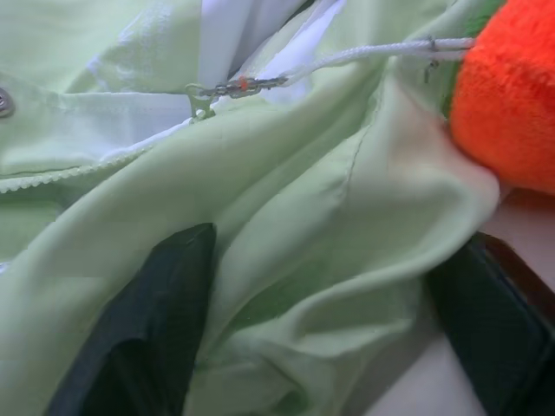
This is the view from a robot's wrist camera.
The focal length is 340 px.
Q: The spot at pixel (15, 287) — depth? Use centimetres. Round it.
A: 7
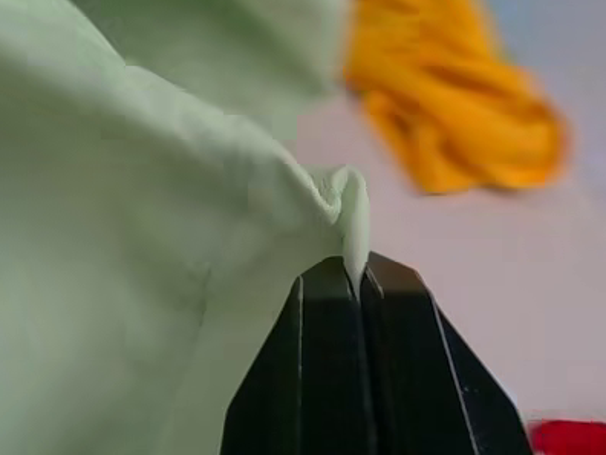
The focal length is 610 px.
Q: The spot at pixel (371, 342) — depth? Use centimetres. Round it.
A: 7
